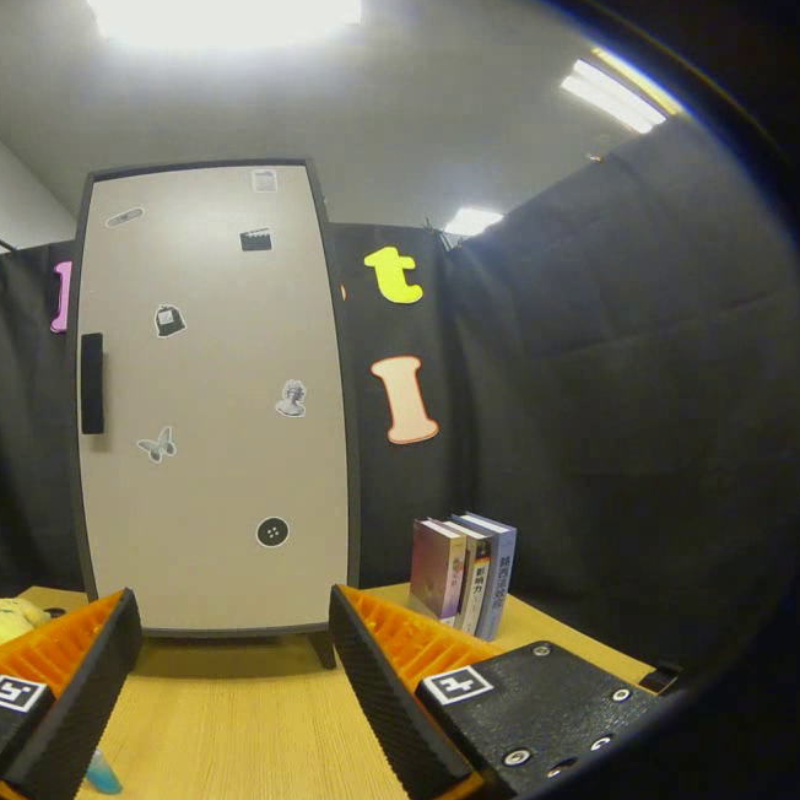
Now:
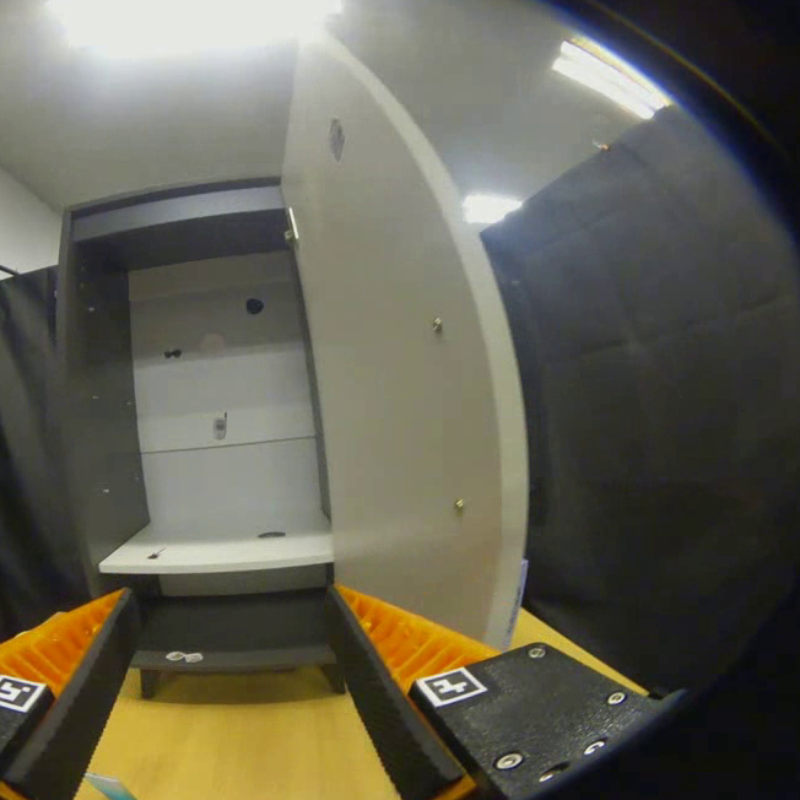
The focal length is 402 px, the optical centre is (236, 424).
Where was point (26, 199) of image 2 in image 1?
[28, 180]
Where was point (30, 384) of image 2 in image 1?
[23, 344]
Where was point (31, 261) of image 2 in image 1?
[29, 239]
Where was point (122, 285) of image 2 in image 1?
hidden
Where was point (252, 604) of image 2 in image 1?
hidden
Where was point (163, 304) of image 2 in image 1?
hidden
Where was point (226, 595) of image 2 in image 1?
hidden
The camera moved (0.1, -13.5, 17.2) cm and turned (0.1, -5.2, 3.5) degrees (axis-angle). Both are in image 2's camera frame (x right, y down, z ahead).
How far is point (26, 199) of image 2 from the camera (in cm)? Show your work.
Same point in image 1: (28, 180)
Lens distortion: too large to triangulate
Depth ≈ 172.8 cm
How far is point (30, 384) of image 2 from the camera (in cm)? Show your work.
Same point in image 1: (23, 344)
Lens distortion: too large to triangulate
Depth ≈ 117.1 cm
